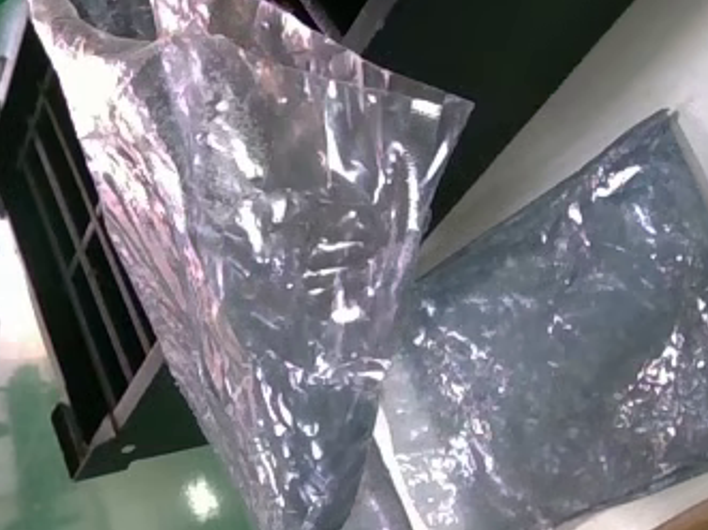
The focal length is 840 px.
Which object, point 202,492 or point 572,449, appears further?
point 202,492

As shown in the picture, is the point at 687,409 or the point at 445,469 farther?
the point at 445,469

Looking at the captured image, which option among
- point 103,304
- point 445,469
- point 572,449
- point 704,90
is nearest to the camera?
point 704,90

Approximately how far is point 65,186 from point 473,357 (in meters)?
0.37

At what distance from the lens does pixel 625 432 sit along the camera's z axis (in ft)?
1.40

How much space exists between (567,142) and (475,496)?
206 mm

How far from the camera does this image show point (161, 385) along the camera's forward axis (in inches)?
21.02

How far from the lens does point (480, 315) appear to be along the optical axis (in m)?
0.49

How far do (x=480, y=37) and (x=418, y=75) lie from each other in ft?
0.10

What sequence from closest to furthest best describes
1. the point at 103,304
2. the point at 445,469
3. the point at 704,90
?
the point at 704,90, the point at 445,469, the point at 103,304

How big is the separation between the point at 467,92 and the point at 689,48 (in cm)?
9.9

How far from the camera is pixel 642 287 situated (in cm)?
41.7

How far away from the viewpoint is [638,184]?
0.42 metres

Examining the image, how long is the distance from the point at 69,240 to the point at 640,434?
0.46m

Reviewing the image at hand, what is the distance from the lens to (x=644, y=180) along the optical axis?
415 mm

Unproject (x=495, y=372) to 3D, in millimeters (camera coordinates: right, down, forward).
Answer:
(78, 60, 481)

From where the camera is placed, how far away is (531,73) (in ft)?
1.42

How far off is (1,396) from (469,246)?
3.76m

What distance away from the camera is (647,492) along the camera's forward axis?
1.384 ft

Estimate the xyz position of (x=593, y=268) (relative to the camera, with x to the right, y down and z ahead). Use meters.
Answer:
(0.118, 0.002, 0.437)

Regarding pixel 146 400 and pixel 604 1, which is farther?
pixel 146 400

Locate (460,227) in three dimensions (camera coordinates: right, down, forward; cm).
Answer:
(6.2, -2.2, 50.7)

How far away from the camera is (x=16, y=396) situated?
3627 mm
